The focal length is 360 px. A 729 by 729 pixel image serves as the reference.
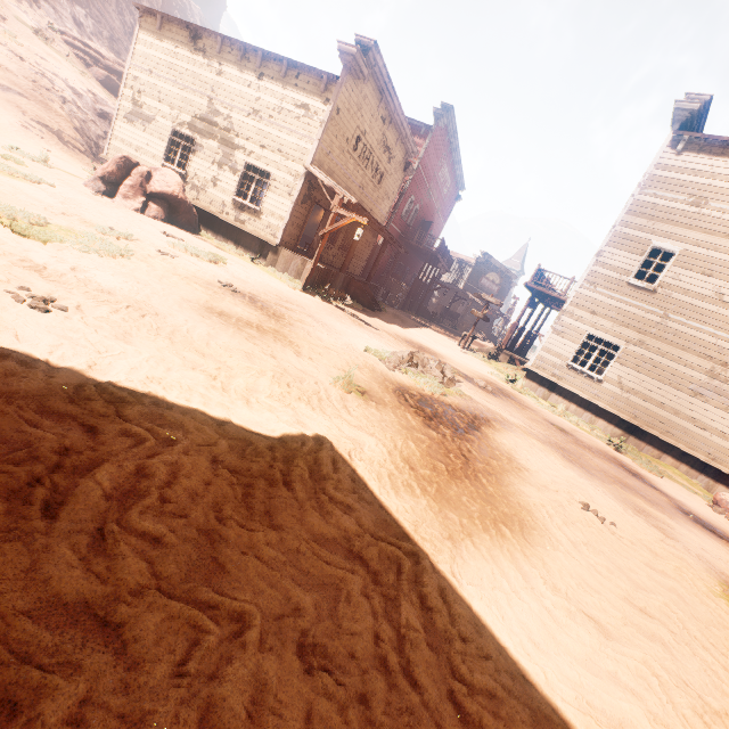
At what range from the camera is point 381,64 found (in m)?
14.0

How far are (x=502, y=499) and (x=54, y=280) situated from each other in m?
5.89

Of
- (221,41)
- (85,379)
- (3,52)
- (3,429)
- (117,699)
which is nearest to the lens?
(117,699)

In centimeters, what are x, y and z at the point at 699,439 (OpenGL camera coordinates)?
(1185, -264, -1288)

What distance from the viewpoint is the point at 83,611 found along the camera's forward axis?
1.50 meters

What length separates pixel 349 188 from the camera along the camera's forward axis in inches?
677

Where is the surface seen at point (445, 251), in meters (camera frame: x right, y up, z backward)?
(6.62, 9.21, -29.62)

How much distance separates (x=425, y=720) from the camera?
5.54ft

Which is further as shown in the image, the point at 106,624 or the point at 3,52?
the point at 3,52

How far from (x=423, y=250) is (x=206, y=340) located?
2515 centimetres

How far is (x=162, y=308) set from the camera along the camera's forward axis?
198 inches

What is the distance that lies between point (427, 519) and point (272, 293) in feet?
27.3

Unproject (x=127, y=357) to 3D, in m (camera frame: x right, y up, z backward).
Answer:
(-2.25, 0.07, -3.45)

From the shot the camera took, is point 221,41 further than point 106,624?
Yes

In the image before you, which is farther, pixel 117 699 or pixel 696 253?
pixel 696 253

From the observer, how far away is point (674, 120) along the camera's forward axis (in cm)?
1385

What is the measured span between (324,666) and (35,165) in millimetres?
16632

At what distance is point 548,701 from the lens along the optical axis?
2.08 m

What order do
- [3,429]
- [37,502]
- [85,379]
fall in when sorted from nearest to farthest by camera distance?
[37,502], [3,429], [85,379]

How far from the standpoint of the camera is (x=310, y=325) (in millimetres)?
8562

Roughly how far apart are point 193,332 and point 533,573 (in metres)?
4.64

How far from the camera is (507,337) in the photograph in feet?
68.9

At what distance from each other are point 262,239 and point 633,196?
14838 millimetres
